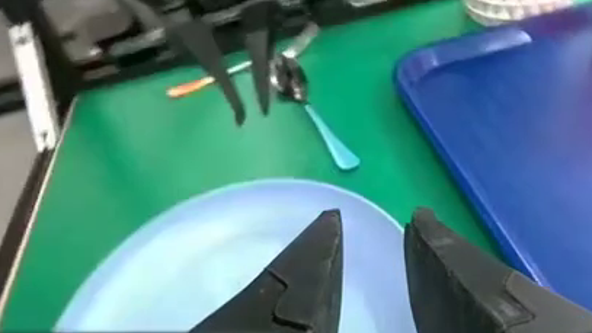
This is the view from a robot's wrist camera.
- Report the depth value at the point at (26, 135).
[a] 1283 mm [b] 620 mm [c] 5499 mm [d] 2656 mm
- b
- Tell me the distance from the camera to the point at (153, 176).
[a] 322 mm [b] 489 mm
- b
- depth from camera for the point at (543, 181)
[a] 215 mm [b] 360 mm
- b
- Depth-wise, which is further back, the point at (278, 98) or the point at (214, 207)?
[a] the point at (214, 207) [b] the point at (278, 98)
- b
